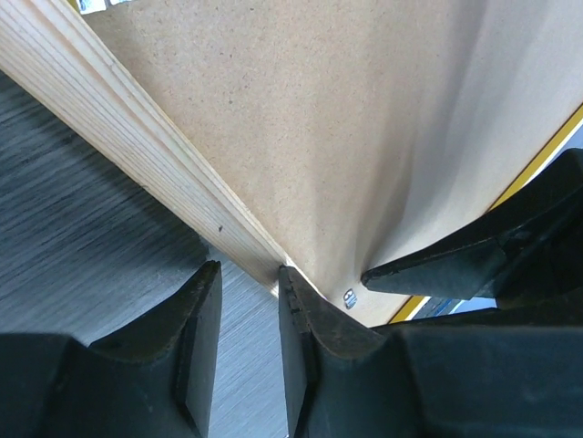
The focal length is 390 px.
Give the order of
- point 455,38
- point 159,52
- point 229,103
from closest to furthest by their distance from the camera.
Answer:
point 159,52 < point 229,103 < point 455,38

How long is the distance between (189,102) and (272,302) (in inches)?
4.92

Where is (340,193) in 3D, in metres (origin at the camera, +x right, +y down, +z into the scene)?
(0.022, -0.011, 0.182)

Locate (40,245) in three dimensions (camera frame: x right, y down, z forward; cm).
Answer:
(-6.6, 0.7, 9.7)

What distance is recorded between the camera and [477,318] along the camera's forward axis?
0.179m

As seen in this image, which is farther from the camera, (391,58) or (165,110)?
(391,58)

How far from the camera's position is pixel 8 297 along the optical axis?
0.322 ft

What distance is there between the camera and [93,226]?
105mm

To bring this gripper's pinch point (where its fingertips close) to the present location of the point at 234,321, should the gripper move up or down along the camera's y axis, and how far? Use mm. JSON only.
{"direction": "down", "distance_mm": 30}

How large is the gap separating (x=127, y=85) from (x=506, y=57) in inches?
8.69

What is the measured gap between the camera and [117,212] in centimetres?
10.8

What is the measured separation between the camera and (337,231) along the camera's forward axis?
0.199 m

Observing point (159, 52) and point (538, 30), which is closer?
point (159, 52)

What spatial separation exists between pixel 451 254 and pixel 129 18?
0.180 metres

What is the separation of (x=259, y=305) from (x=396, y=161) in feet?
0.326

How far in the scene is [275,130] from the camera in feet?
0.429

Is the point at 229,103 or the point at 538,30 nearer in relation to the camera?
the point at 229,103

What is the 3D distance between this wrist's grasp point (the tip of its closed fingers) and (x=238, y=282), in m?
0.025

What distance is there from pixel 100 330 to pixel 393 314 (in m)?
0.261

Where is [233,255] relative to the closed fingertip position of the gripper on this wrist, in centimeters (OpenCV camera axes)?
(-0.4, -0.6, -0.8)

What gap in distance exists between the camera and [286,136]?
0.447 feet

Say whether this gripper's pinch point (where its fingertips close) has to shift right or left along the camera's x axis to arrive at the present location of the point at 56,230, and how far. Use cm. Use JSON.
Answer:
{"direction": "left", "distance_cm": 4.5}

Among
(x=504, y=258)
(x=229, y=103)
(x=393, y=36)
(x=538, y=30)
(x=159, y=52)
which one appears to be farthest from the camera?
(x=538, y=30)

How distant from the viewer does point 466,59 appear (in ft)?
0.652

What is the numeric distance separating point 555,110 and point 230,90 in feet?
1.130

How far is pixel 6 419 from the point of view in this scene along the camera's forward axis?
28 millimetres

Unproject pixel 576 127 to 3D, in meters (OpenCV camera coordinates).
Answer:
(0.267, -0.086, 0.395)
